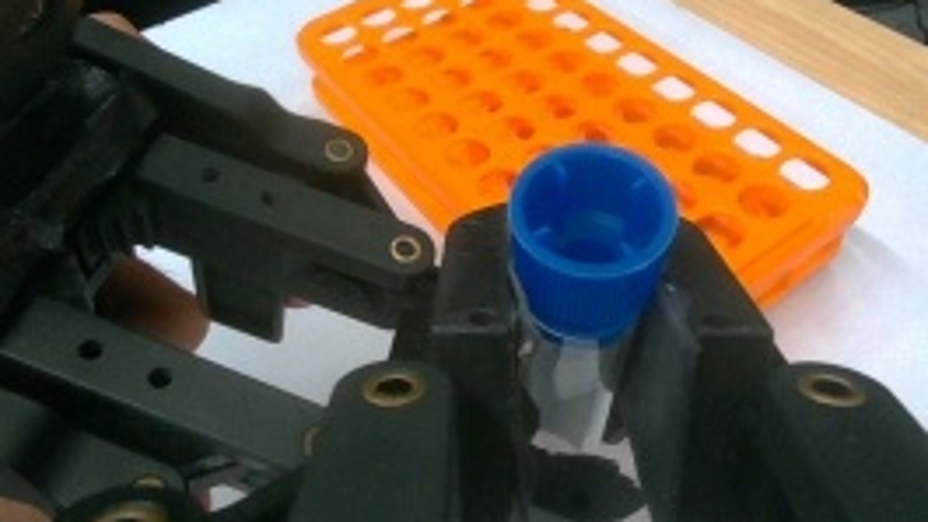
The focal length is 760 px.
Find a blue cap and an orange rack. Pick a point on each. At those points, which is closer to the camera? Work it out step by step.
Blue cap: at (593, 215), depth: about 9.3 cm
Orange rack: at (474, 68), depth: about 33.7 cm
Compare the depths: 9.3 < 33.7
Answer: blue cap
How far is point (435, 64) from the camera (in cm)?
34.2
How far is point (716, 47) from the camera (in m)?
0.413
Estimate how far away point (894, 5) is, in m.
1.525
